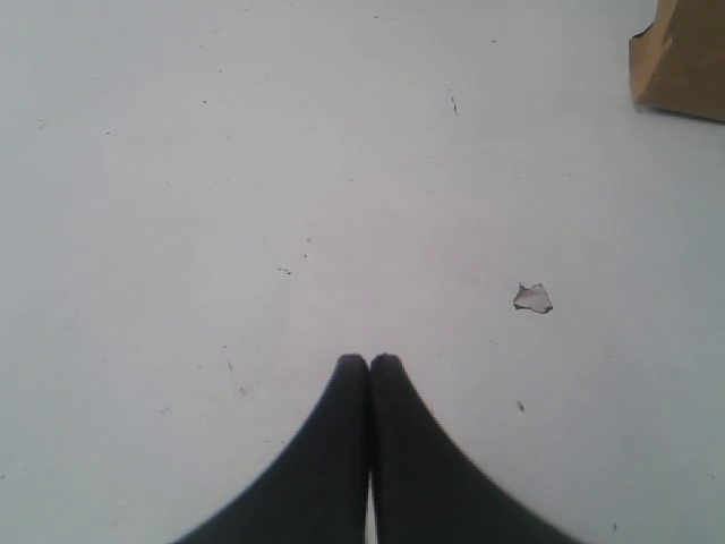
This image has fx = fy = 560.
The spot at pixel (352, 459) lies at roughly 78 millimeters from the camera.
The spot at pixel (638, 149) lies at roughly 425 millimeters from the camera.
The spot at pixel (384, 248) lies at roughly 342 millimeters from the camera.
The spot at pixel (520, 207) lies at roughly 373 millimeters from the camera.
